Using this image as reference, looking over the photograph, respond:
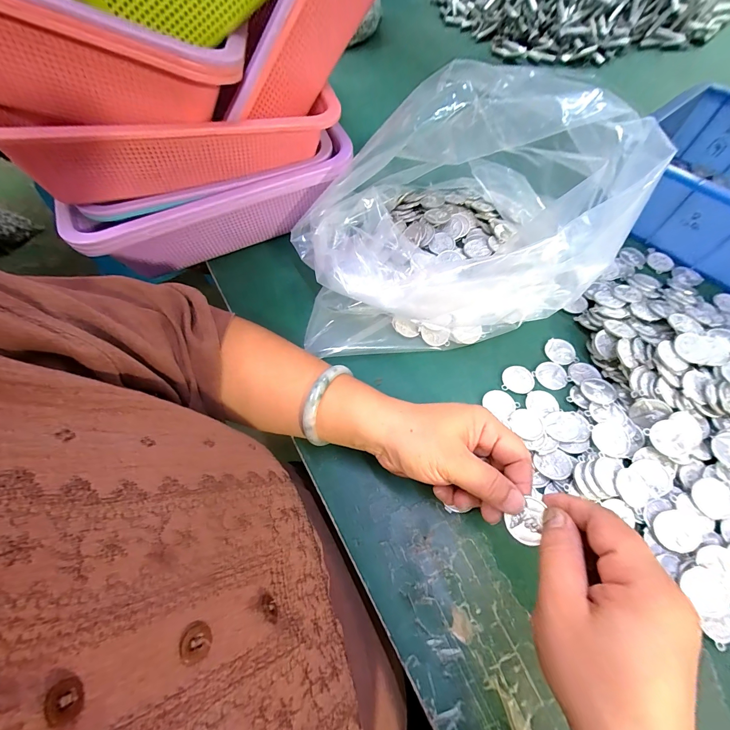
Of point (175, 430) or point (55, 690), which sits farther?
point (175, 430)

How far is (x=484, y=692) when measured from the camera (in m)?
0.223

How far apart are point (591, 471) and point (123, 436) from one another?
0.327 meters

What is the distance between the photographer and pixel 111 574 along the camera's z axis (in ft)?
0.451

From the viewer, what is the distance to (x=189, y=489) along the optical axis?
0.175 metres

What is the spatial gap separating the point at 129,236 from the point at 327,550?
0.345 m

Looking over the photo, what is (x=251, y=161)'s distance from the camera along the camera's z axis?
1.091 ft

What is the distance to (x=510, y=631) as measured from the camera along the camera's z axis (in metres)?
0.237

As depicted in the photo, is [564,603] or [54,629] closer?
[54,629]

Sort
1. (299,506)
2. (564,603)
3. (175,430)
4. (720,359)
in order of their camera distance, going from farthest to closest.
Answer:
(720,359) > (299,506) > (175,430) > (564,603)

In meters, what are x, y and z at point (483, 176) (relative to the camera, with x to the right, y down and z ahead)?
(0.134, -0.213, 0.373)

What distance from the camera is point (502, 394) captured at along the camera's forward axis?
319 mm

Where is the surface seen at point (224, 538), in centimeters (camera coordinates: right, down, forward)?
(-7.5, 9.2, 17.5)

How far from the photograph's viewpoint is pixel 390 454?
23.7 cm

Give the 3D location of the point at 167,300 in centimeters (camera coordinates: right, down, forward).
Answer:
(-15.6, -5.1, 26.2)

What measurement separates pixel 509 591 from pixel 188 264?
453 mm

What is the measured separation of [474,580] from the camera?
25.2 centimetres

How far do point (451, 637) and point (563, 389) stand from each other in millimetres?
232

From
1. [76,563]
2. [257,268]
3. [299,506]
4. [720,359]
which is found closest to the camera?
[76,563]

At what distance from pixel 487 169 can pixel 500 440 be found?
0.964 feet

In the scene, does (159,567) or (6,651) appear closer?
(6,651)

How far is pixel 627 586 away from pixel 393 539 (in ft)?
0.511

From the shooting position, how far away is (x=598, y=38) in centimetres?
60.5
